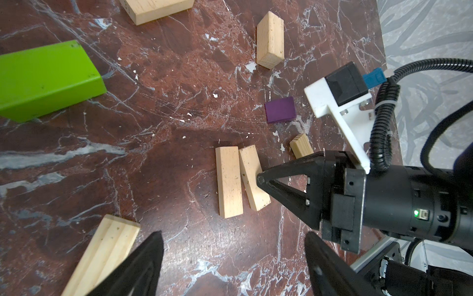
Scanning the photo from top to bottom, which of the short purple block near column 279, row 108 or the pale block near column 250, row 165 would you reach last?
the pale block
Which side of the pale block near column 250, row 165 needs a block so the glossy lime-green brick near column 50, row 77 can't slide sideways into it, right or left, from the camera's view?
left
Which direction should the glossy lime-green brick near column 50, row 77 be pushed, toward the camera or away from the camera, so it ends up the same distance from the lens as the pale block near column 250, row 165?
away from the camera
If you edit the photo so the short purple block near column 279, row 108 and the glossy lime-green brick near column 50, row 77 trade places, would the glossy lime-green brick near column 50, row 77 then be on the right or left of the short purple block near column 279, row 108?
right
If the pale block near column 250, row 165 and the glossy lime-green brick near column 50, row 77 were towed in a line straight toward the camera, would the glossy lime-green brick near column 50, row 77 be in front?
yes
